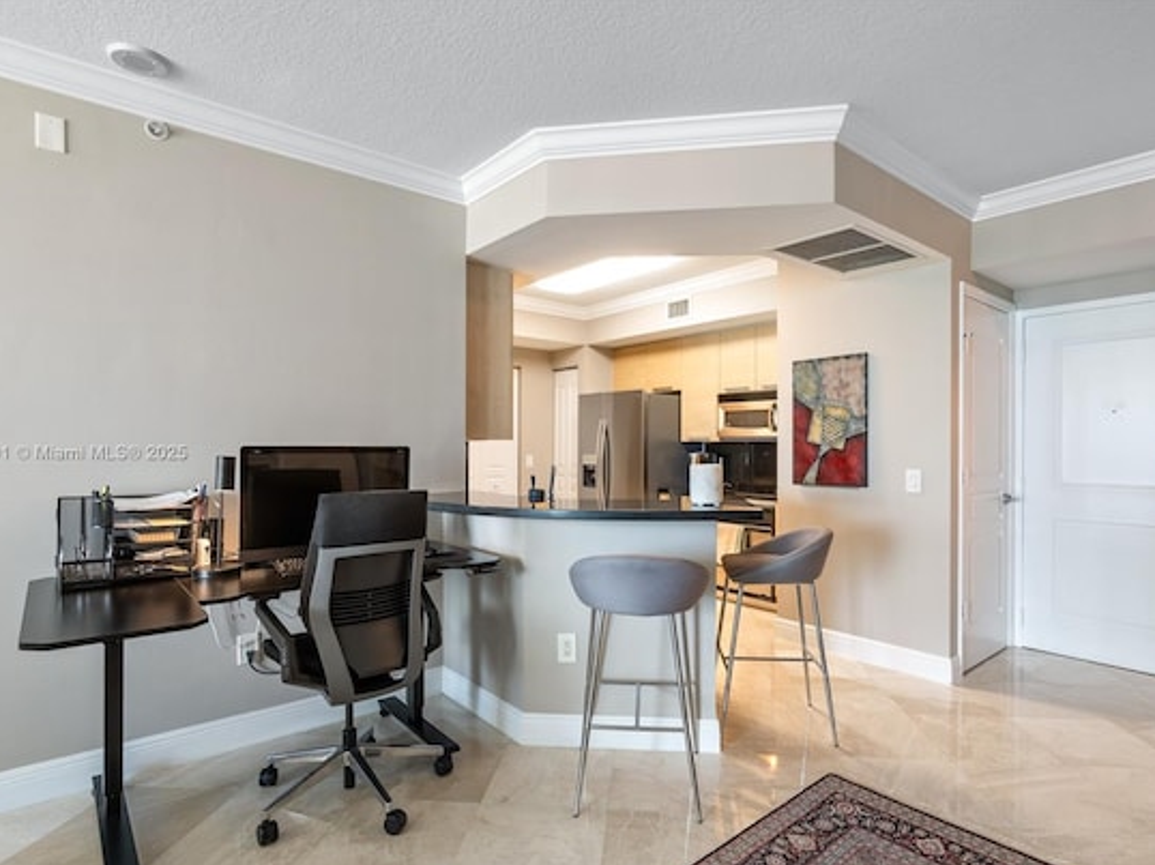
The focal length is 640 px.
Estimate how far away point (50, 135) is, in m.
2.31
